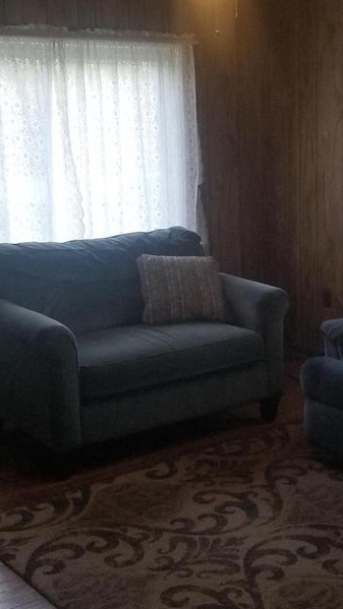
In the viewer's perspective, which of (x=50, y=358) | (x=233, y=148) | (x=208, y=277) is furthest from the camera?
(x=233, y=148)

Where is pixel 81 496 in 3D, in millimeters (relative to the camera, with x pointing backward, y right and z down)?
(-3722, -366, 789)

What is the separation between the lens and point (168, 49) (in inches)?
205

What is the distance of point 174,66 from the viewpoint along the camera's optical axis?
5224 mm

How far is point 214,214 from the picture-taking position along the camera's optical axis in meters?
5.61

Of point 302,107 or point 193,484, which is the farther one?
point 302,107

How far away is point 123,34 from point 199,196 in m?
1.05

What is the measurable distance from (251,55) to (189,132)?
71 centimetres

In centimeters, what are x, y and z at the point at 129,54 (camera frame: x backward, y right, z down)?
(-505, -23, -141)

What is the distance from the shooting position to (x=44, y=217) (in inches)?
191

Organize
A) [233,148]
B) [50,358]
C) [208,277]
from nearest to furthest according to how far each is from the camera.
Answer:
[50,358] → [208,277] → [233,148]

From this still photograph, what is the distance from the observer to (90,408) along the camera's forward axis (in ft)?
13.0

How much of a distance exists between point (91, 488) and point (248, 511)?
0.71 metres

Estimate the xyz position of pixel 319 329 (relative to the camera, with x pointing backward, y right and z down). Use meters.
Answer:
(-5.52, 0.92, 0.16)

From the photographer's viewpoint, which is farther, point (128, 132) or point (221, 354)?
point (128, 132)

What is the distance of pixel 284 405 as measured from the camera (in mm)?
4804

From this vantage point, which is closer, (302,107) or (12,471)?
(12,471)

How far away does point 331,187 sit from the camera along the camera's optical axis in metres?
5.30

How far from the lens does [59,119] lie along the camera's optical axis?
15.8ft

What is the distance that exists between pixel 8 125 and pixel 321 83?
1.86m

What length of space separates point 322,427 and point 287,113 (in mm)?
2368

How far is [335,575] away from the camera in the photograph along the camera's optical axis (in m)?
2.98

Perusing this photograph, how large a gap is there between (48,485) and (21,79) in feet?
6.97
